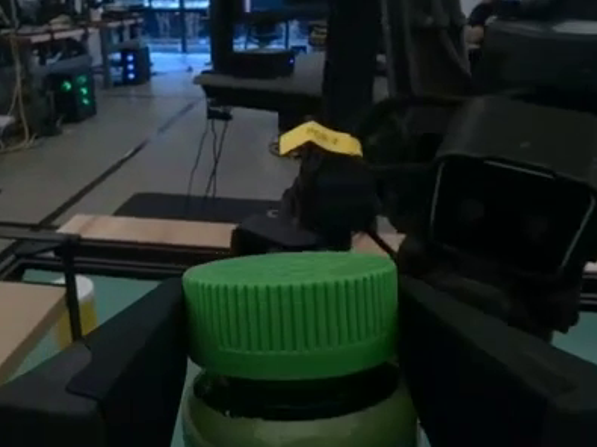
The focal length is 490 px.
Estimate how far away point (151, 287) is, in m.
0.558
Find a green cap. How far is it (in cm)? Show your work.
Position in the image: (290, 310)
Endpoints: (188, 316), (396, 316)
Apparent size = 396 - 188 = 208 px
Physical size ≈ 3.9 cm
Depth = focal length * physical size / apparent size = 490 * 3.9 / 208 = 9.2 cm
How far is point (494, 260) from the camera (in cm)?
16.8
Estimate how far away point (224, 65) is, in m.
1.093
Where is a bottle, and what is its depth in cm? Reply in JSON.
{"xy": [300, 416], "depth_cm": 8.4}
